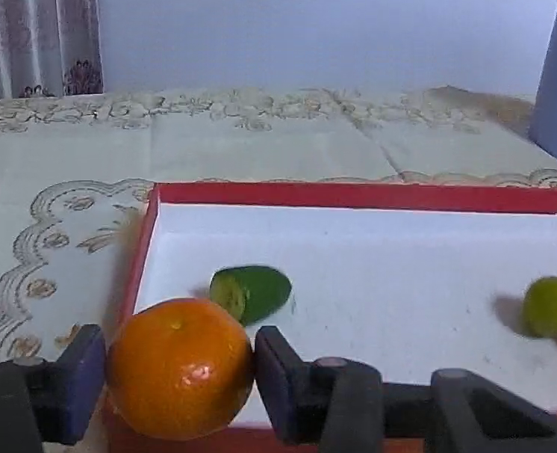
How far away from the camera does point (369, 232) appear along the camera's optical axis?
361 mm

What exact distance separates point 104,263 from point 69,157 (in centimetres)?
16.5

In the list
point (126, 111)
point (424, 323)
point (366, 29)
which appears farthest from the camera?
point (366, 29)

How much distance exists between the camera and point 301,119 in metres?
0.556

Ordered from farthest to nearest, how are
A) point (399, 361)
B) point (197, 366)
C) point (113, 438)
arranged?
point (399, 361) > point (113, 438) > point (197, 366)

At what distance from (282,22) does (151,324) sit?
1092 mm

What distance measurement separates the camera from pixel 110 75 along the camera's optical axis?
49.92 inches

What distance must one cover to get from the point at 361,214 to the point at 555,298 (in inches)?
5.41

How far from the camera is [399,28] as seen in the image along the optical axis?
1.089m

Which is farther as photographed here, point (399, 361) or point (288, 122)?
point (288, 122)

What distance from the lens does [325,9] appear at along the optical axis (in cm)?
109.8

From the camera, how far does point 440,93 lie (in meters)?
0.689

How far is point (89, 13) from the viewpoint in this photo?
1.193 meters

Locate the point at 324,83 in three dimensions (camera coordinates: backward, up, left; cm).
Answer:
(-117.1, 30.5, -10.4)

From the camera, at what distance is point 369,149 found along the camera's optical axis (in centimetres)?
50.4

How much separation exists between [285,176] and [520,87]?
34.75 inches

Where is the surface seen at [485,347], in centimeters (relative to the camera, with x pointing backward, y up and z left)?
(-28.0, -6.4, -11.3)

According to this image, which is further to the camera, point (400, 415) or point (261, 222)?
point (261, 222)

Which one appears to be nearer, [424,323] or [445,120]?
[424,323]

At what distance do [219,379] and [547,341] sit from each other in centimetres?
23.0

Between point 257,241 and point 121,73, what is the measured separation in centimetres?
104.9

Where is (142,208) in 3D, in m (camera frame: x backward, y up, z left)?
(-0.380, 0.013, 0.094)

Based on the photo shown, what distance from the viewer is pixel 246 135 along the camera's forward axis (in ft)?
1.674
